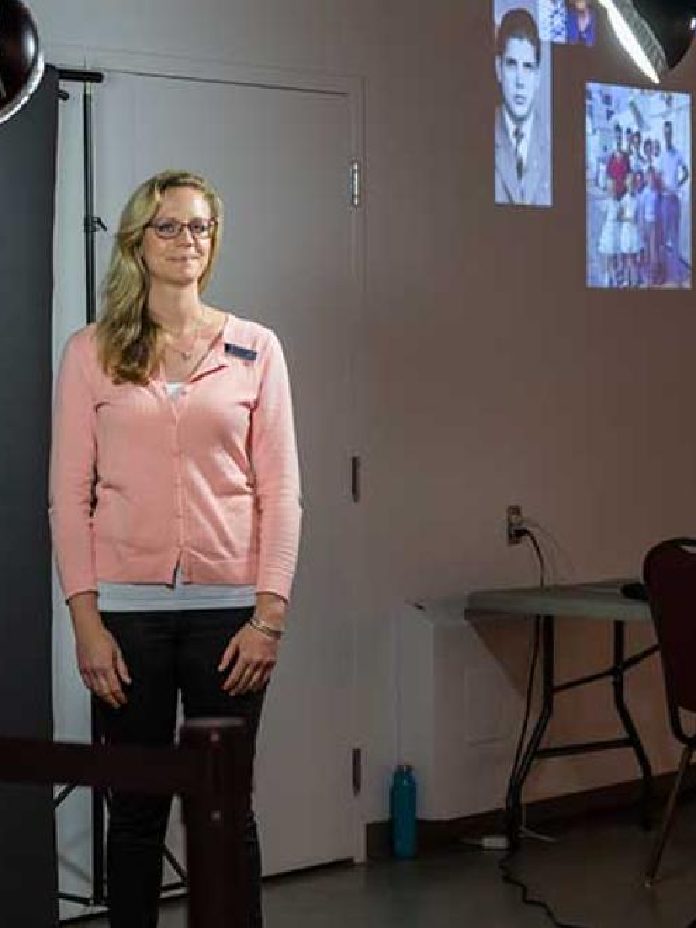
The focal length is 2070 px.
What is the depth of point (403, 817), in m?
5.848
